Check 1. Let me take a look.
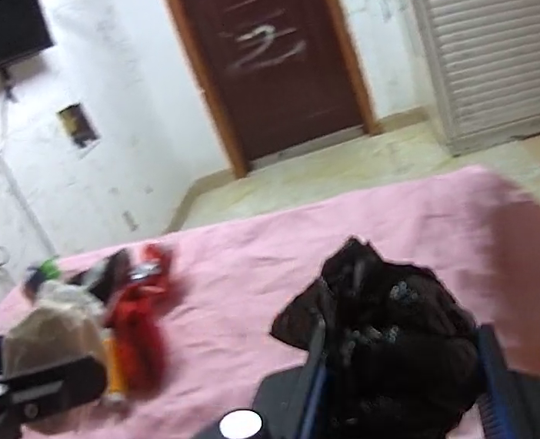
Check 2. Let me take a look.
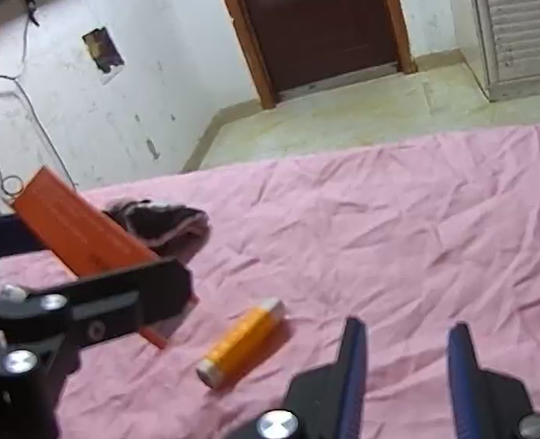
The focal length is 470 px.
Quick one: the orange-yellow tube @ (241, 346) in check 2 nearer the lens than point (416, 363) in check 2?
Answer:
No.
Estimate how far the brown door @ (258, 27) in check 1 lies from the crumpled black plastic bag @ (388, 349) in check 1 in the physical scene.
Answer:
Approximately 2.63 m.
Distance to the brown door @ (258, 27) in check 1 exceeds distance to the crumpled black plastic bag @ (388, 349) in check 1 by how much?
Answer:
2.40 m behind.
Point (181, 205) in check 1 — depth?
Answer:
Maybe 2.72 m.
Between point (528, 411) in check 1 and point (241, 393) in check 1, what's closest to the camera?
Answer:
Point (528, 411) in check 1 is in front.
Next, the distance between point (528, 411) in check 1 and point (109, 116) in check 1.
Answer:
My estimate is 2.36 m.
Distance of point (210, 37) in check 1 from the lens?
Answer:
2.55 m.
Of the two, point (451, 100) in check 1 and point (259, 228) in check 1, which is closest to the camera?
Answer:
It looks like point (259, 228) in check 1 is nearer.
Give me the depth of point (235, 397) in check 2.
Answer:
Close to 0.21 m.
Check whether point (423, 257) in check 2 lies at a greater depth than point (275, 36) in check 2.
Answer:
No.
